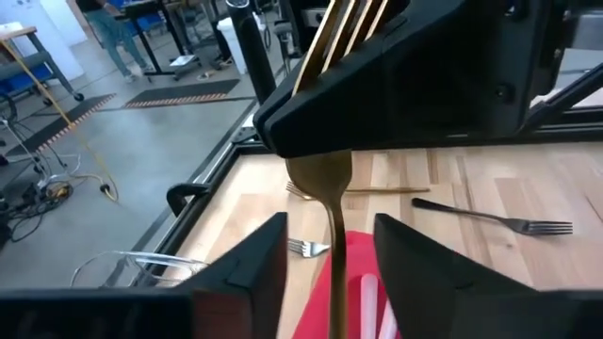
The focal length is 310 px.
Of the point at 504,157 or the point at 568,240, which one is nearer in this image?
the point at 568,240

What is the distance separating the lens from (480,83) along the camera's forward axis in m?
0.093

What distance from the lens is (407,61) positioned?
0.084 metres

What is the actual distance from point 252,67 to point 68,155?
2284 mm

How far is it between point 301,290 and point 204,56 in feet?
15.150

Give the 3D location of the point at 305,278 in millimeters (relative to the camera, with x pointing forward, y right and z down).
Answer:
(374, 2, 130)

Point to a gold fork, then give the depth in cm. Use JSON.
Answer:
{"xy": [332, 179], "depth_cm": 10.6}

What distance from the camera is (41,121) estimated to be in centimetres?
370.5

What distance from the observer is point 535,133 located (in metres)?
0.469

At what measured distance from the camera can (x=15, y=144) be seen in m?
2.952

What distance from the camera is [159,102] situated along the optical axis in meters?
3.570

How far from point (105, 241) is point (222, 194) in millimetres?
1709

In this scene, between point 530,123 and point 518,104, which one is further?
point 530,123

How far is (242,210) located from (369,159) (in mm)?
234

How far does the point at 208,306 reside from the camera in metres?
0.035

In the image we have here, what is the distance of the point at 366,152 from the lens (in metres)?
0.553

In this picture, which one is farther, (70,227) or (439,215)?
(70,227)

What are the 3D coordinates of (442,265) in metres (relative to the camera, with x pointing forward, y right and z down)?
(0.068, 0.031, 0.021)
